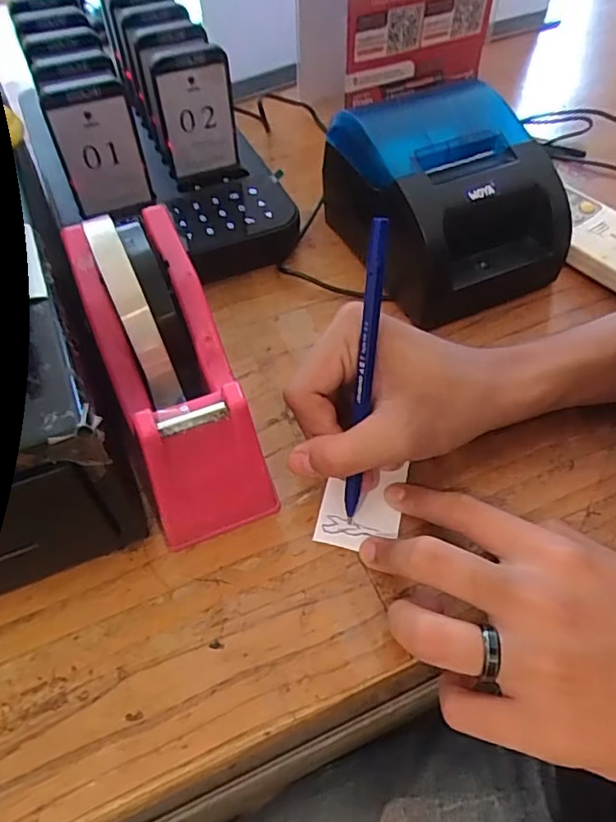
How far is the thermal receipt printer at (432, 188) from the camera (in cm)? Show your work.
Endpoints: (405, 95), (486, 310)
Actual size ≈ 15.0 cm
Size in the image = √((486 − 405)² + (310 − 95)²) = 230 px
Focal length ≈ 570 px
Depth = focal length × actual size ÷ size in the image = 570 × 15.0 ÷ 230 = 37.2 cm
